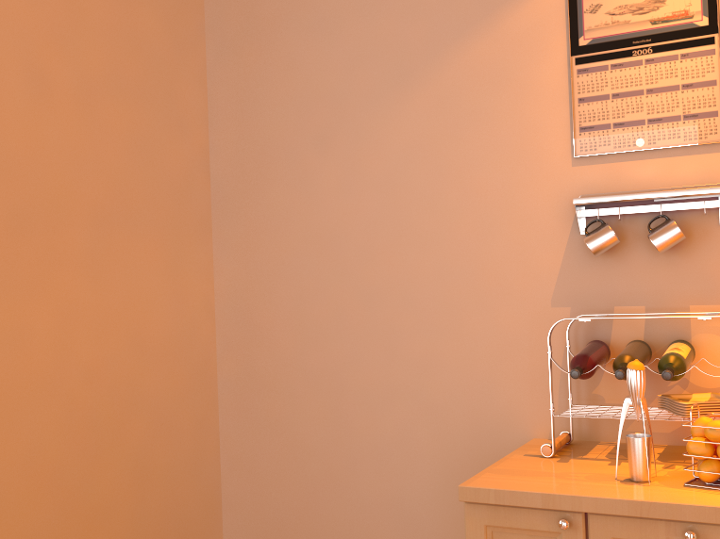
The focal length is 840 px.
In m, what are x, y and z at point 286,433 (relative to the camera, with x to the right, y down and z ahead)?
(-0.26, 0.58, 2.97)

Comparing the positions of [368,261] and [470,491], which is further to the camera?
[368,261]

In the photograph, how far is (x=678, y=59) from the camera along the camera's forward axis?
2.33 meters

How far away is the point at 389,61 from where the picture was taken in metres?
2.77

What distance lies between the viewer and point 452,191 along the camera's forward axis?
2.66 m

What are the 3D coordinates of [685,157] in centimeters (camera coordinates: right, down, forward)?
(92, -31, 233)

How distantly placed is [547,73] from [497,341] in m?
0.83

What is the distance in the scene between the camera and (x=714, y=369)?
2.29m

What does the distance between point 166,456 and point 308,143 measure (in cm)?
117

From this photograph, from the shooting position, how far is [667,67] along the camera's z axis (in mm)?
2344

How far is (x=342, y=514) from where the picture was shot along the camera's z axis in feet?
9.38

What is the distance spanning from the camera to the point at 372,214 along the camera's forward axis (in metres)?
2.80

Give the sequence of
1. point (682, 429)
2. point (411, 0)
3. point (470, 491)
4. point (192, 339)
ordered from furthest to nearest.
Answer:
point (192, 339)
point (411, 0)
point (682, 429)
point (470, 491)

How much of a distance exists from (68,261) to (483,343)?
1.28 metres

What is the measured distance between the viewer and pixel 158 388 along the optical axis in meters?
2.83

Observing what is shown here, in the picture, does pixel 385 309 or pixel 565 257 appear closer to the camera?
pixel 565 257

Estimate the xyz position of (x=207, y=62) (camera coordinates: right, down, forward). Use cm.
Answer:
(-57, -77, 313)

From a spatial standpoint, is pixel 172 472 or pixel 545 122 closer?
pixel 545 122

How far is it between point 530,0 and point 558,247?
29.9 inches

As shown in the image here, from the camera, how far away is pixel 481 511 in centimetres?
199

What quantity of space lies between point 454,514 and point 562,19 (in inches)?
62.1

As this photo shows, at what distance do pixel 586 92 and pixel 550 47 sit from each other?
18cm

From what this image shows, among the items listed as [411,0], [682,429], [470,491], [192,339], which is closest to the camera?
[470,491]
